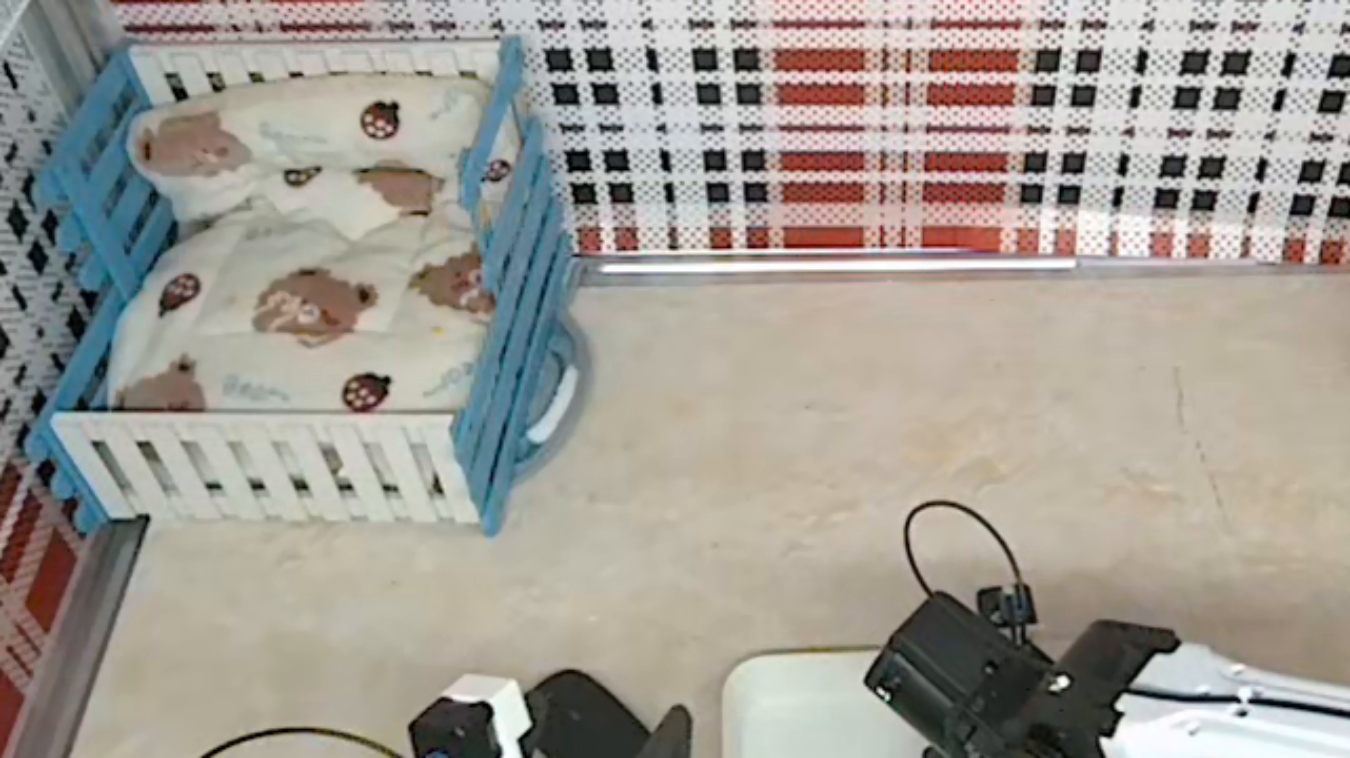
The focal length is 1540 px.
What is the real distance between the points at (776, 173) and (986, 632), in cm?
60.0
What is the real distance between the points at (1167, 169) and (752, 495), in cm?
43.0
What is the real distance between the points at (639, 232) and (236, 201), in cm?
31.0
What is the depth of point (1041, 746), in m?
0.66
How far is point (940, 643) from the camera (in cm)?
73.3
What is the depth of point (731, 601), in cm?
105.7
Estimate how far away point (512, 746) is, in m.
0.70
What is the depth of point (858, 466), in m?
1.12
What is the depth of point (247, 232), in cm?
114.6
